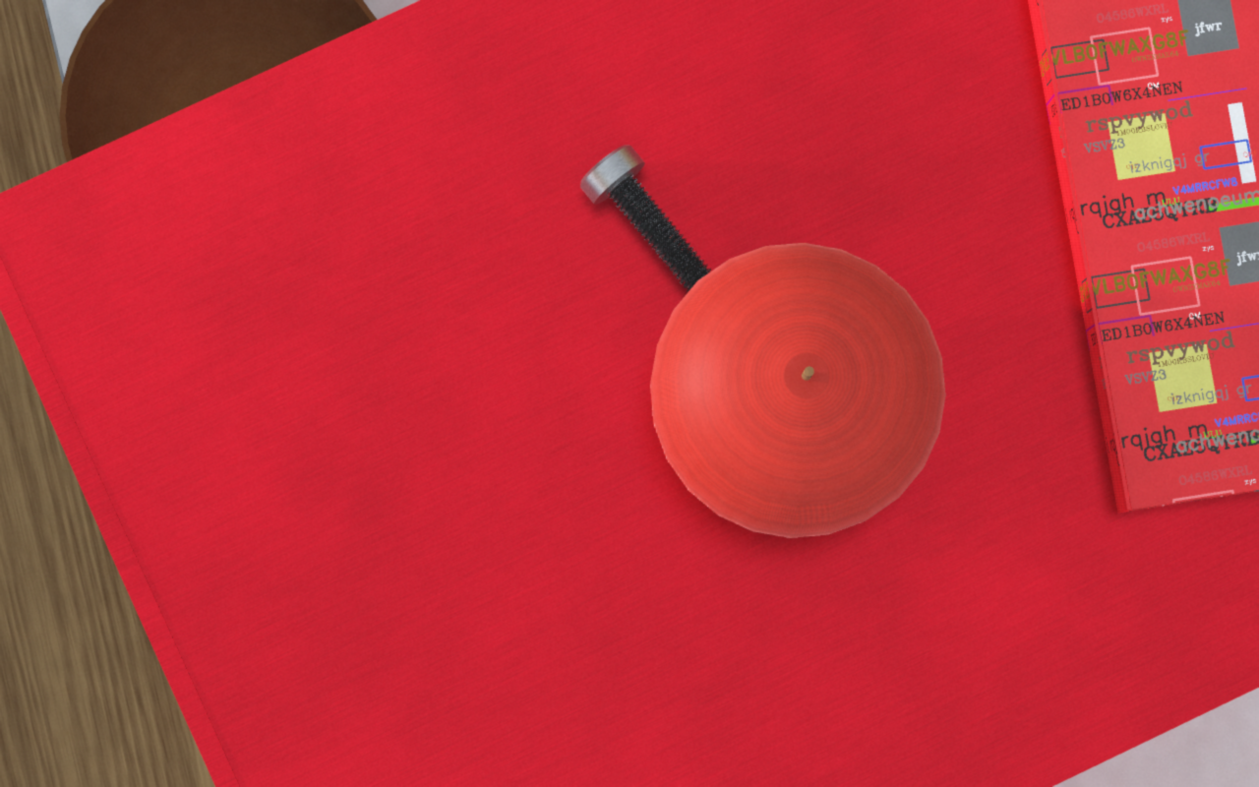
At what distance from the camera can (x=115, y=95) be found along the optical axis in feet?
4.280

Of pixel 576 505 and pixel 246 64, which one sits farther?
pixel 246 64

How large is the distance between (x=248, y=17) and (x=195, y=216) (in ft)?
1.931

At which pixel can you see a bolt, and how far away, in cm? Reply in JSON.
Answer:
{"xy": [642, 211], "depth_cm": 73.6}

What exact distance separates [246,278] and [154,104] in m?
0.597

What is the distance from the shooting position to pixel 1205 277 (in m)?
0.732

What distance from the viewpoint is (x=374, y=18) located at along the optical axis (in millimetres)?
1280

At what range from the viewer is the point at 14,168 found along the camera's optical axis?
218.7 cm

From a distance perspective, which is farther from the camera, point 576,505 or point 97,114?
point 97,114

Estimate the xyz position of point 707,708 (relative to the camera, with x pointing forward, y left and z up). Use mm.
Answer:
(735, -22, -90)

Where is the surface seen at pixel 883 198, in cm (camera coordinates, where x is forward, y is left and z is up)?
(75.0, -7.4, 5.7)

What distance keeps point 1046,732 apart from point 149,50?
734 mm

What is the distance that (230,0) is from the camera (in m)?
1.311

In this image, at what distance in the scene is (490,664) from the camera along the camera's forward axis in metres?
0.736

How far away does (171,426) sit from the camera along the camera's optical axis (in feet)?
2.437

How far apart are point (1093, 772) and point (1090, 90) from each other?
62.6cm

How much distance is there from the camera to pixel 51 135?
2.190 m
